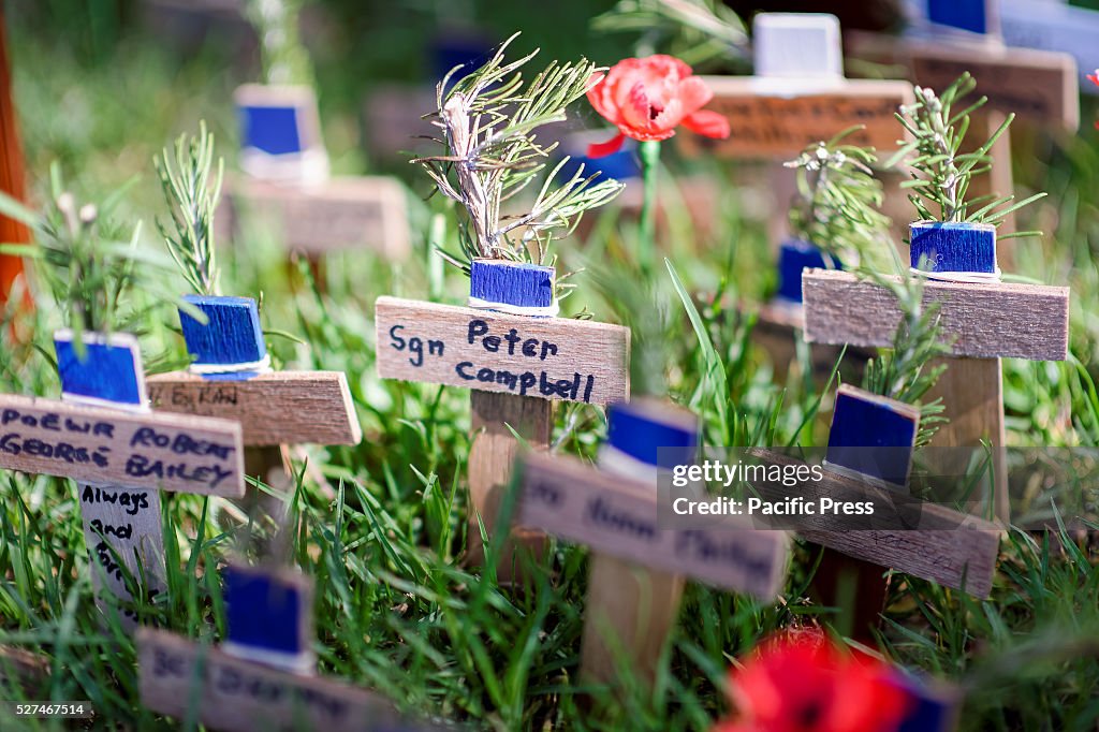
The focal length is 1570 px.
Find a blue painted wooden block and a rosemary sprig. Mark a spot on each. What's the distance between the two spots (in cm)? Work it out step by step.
Blue painted wooden block: at (873, 436), depth ≈ 56.5 cm
Rosemary sprig: at (509, 156), depth ≈ 60.8 cm
Offset across the image ≈ 17.0 cm
Depth offset = 60.8 − 56.5 = 4.3 cm
Distance = √(offset across the image² + depth offset²) = √(17.0² + 4.3²) = 17.5 cm
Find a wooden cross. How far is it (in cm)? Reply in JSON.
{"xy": [786, 129], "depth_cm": 76.0}
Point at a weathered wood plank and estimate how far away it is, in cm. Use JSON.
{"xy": [639, 531], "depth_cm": 51.6}
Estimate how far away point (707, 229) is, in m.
1.020
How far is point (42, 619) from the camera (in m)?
0.604
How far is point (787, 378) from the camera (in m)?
0.780
